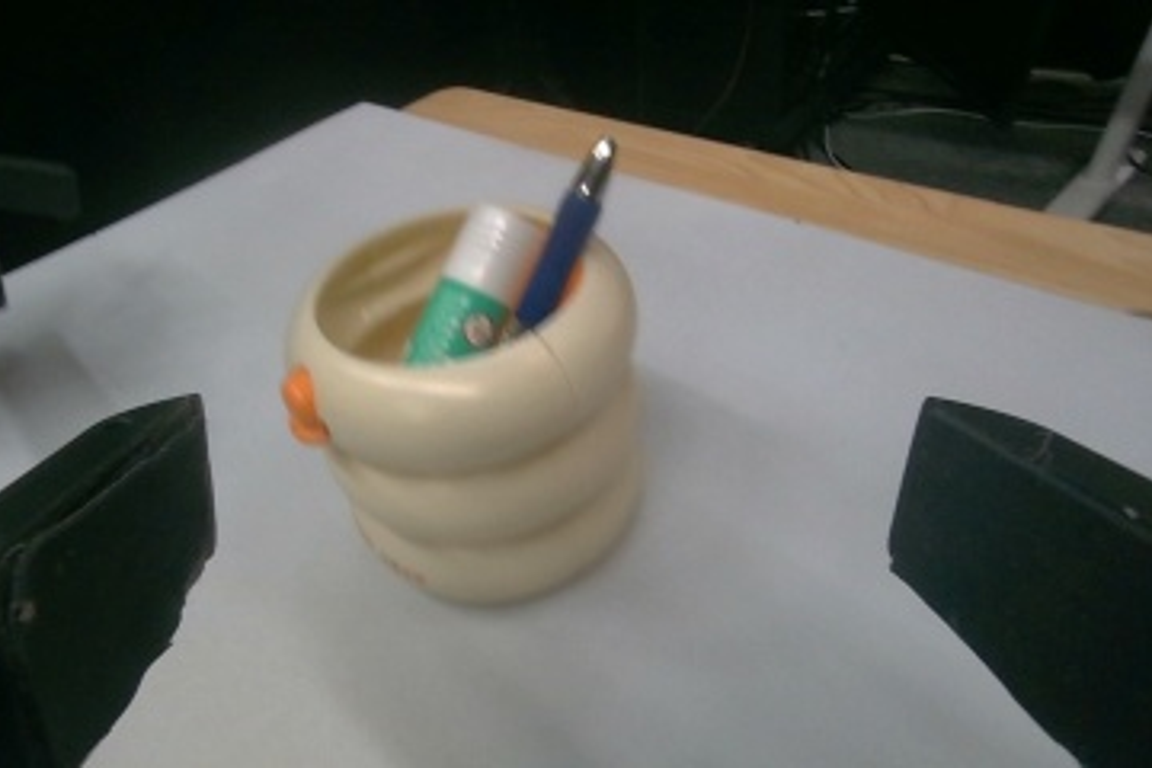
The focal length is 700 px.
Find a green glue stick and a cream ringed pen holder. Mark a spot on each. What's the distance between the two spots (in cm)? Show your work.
Green glue stick: at (488, 267), depth ≈ 20.8 cm
Cream ringed pen holder: at (481, 446), depth ≈ 17.2 cm
Offset across the image ≈ 5.0 cm
Depth offset = 20.8 - 17.2 = 3.6 cm
Total distance = √(offset across the image² + depth offset²) = √(5.0² + 3.6²) = 6.2 cm
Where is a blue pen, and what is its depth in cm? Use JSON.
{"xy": [580, 206], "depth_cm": 18.7}
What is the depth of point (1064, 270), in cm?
32.7
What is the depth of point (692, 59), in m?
1.377
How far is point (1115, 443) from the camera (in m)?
0.232
